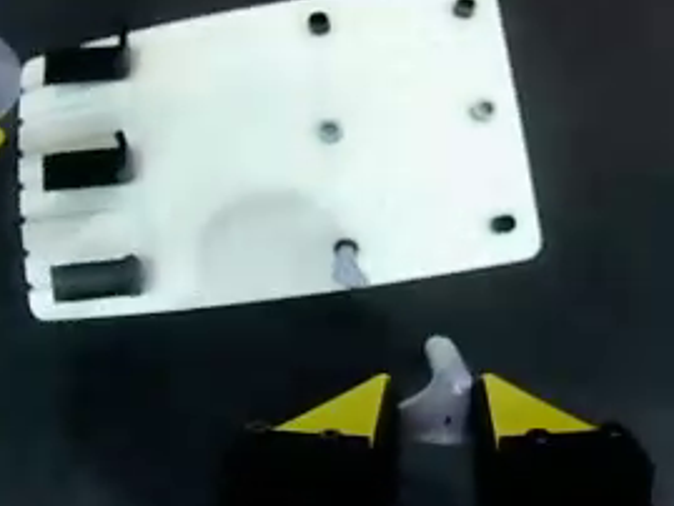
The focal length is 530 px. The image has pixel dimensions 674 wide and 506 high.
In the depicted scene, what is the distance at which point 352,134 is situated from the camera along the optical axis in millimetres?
265

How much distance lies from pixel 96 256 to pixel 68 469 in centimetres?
13.9

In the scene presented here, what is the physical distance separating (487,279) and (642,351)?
0.326ft

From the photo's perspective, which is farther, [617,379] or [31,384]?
[31,384]

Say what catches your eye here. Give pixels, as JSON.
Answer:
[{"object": "earbud", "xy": [437, 374]}]

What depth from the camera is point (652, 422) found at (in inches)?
9.98

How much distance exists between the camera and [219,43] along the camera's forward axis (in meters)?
0.27

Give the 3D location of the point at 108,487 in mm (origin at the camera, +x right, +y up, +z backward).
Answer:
(-148, -145, -286)

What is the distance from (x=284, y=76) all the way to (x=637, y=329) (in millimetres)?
235

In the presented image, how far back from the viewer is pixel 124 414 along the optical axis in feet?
0.93

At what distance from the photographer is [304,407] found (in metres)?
0.27

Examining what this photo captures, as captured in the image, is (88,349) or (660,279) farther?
(88,349)

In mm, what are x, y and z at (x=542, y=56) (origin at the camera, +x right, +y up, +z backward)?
(109, 107, -258)

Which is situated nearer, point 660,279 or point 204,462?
point 660,279

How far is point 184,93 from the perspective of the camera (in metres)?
0.27

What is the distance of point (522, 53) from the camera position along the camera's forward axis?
25.9 centimetres

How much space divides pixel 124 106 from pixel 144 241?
76mm

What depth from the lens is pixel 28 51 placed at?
29.0 centimetres
